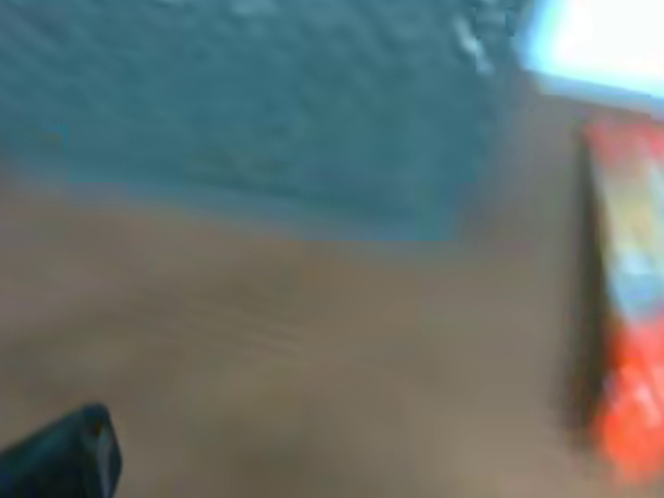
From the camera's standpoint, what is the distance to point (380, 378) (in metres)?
0.300

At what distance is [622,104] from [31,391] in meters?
0.512

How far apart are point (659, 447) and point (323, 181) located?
22.3 cm

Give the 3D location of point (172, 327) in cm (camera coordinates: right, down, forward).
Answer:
(-8.2, 4.0, 32.6)

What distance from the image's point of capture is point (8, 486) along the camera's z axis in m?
0.077

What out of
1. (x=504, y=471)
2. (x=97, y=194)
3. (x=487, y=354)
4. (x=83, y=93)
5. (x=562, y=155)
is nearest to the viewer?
(x=504, y=471)

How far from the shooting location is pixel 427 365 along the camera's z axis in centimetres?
30.7

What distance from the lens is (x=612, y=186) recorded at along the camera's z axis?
0.380 meters

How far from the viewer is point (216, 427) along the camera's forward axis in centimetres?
28.3

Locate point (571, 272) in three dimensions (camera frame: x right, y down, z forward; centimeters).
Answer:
(15.1, 1.5, 35.6)

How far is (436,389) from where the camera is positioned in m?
0.295

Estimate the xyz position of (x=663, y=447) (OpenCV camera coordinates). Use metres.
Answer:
(0.151, 0.091, 0.256)

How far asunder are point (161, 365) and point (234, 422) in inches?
2.00

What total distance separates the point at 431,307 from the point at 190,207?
0.172 meters

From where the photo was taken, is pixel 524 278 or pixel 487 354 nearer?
pixel 487 354

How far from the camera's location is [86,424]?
0.094 m

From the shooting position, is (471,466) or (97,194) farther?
(97,194)

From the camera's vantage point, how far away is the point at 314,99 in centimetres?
30.5

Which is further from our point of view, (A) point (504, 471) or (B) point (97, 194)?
(B) point (97, 194)

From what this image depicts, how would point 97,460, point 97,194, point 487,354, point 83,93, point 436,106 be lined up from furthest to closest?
1. point 97,194
2. point 83,93
3. point 487,354
4. point 436,106
5. point 97,460

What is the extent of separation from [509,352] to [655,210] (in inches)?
5.29

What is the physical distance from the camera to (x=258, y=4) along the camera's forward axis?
273 mm

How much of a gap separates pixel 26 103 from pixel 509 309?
1.004ft
